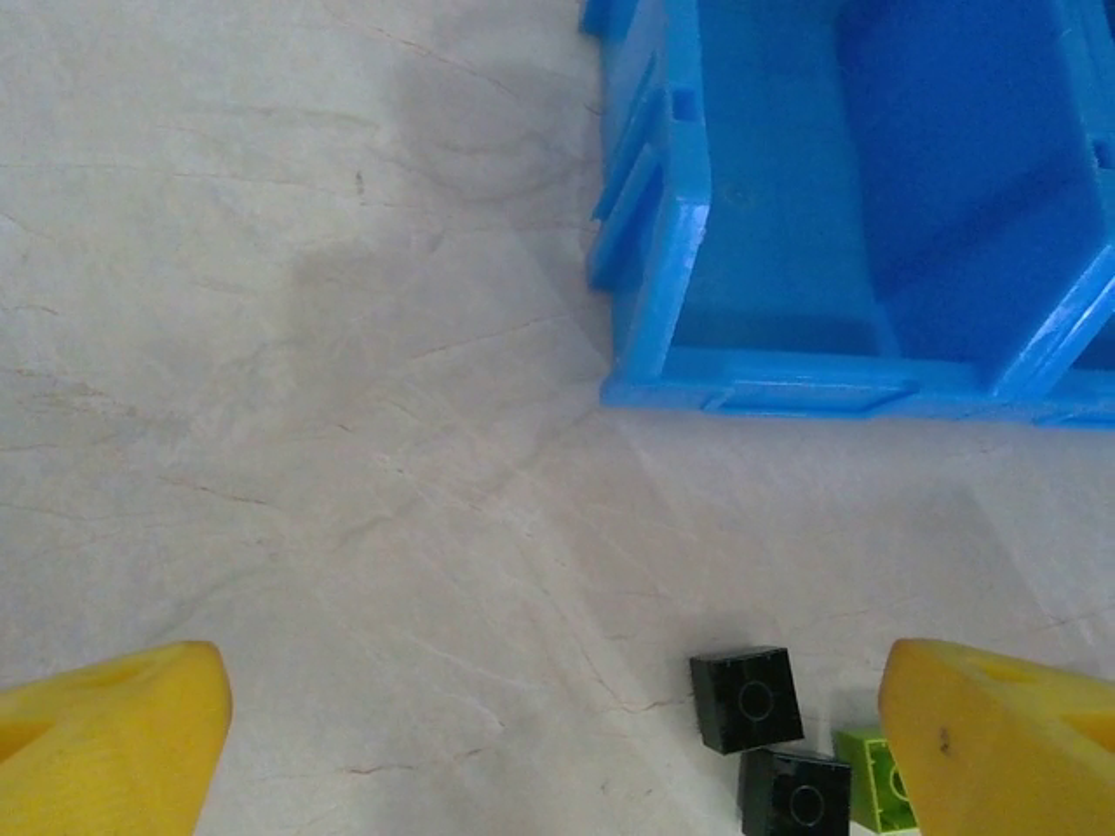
(1) Is the lime-green brick at pixel 880,805 down or up from the blue tray at pixel 858,208 as it appears in the image?
Solution: down
(2) In the image, should the blue tray at pixel 858,208 move up or down to reach the black square lego at pixel 744,695?
Solution: down
(3) Hey, can you tell me if the black square lego at pixel 744,695 is narrower than 7.2cm? True or false?
Solution: True.
